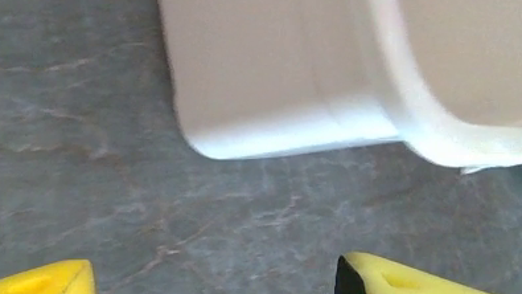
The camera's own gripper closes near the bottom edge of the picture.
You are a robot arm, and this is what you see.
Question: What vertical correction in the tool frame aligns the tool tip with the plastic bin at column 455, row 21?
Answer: Move 0.044 m down.

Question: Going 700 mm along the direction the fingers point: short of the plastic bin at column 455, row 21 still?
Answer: no

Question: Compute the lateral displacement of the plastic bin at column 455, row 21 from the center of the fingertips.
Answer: About 0.169 m to the right, I think.

